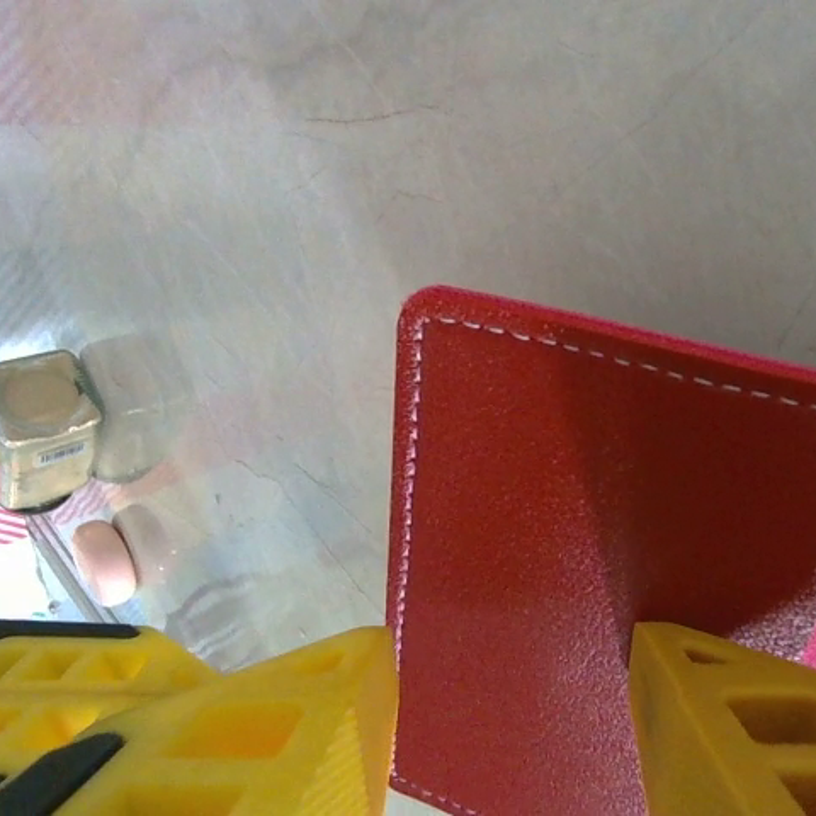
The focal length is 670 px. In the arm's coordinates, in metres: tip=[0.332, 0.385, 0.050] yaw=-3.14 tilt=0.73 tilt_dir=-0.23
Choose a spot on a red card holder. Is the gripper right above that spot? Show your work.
Red card holder: at (600, 476)
Spot straight below the gripper: (534, 644)
Offset right in the picture ≈ 0.009 m
Offset up in the picture ≈ 0.029 m
Picture right, in the arm's axes = (cos(yaw), sin(yaw)) = (cos(-3.14), sin(-3.14)) = (-1.000, -0.002)
Picture up, in the arm's axes = (-sin(yaw), cos(yaw)) = (0.002, -1.000)
Move = offset right × picture right + offset up × picture up = 0.009 × (-1.000, -0.002) + 0.029 × (0.002, -1.000) = (-0.009, -0.029) m
New position = tip + move = (0.332, 0.385) + (-0.009, -0.029) = (0.323, 0.356) m
Distance to move = √((-0.009)² + (-0.029)²) = 0.030 m
Lined up (within 0.02 m)? 0.030 ≥ 0.02, so no
